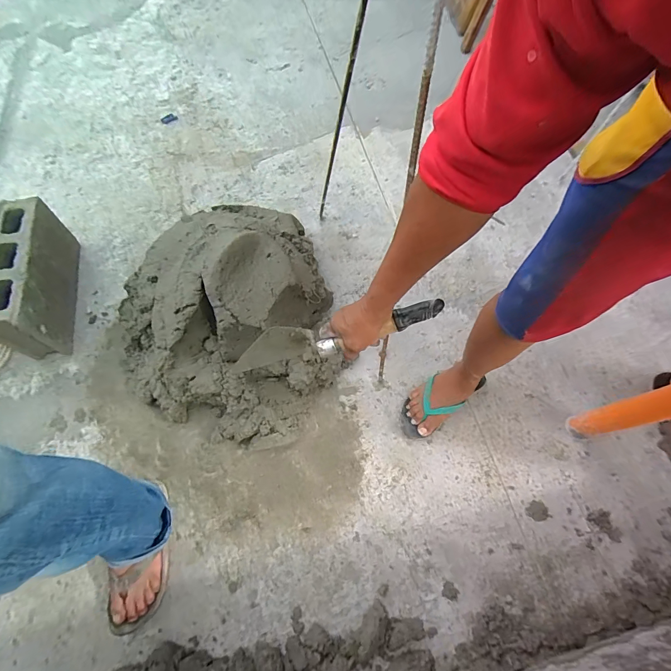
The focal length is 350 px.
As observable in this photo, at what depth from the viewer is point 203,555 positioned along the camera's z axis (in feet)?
2.575

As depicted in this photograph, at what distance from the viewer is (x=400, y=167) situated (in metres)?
1.284

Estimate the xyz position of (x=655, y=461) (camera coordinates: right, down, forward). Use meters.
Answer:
(0.791, 0.311, 0.877)

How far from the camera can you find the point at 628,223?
398 mm

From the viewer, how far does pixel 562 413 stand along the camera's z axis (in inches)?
36.23

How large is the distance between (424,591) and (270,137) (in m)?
1.546

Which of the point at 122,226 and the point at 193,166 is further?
the point at 193,166

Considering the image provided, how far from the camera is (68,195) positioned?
1.345 meters

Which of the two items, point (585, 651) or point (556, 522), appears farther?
point (556, 522)

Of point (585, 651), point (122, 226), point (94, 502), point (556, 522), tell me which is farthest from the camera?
point (122, 226)

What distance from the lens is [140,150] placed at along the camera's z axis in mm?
1432

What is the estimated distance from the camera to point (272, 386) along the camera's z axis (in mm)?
946

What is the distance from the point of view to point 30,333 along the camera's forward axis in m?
0.903

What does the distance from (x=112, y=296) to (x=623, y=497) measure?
1.509 m

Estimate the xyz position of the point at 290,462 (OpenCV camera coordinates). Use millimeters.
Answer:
(-110, 312, 867)

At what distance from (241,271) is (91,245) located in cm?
73.6

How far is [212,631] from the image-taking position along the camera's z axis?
736 millimetres

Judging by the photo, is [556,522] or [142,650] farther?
[556,522]

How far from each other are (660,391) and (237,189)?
1.313 metres

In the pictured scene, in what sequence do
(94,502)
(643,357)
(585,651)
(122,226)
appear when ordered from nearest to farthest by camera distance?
1. (94,502)
2. (585,651)
3. (643,357)
4. (122,226)

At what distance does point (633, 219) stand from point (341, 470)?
722mm

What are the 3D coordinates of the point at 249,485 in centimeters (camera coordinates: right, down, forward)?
(-20.4, 35.8, 84.5)

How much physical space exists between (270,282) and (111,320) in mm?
560
